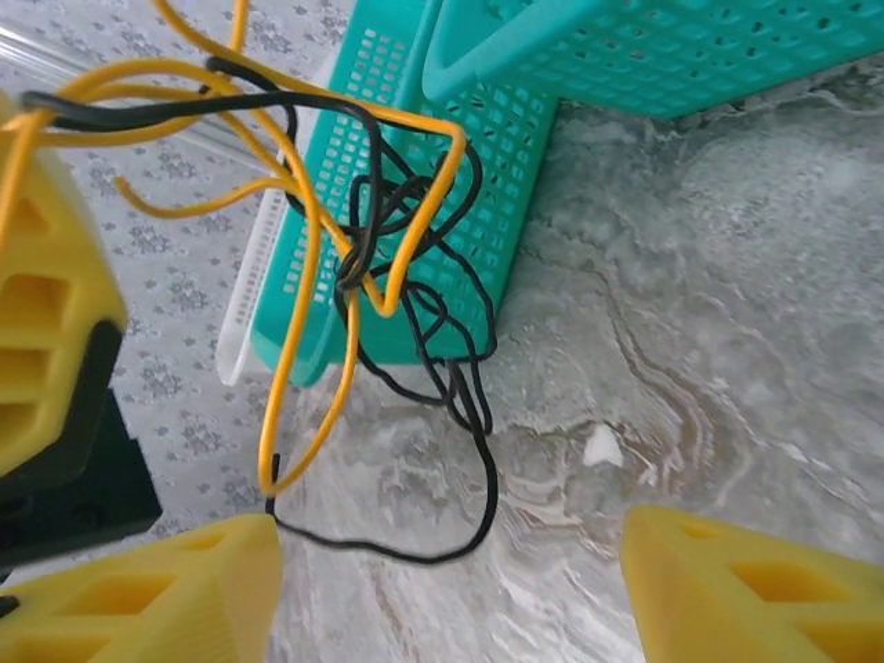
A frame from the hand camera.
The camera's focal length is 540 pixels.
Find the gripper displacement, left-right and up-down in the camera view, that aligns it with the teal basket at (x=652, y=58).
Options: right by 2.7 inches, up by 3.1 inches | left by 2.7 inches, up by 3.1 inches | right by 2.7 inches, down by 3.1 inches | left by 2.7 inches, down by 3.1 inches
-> right by 2.7 inches, up by 3.1 inches
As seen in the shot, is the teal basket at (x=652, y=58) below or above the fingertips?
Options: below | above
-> above
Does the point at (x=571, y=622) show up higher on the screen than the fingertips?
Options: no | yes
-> no
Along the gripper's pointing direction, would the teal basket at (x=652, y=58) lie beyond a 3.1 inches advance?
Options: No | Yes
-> Yes
